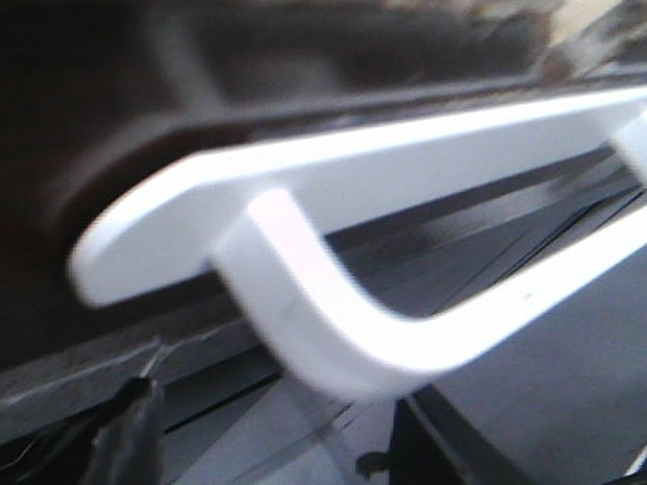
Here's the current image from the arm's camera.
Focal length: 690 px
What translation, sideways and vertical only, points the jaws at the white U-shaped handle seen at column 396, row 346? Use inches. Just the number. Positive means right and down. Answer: +0.6, -1.0
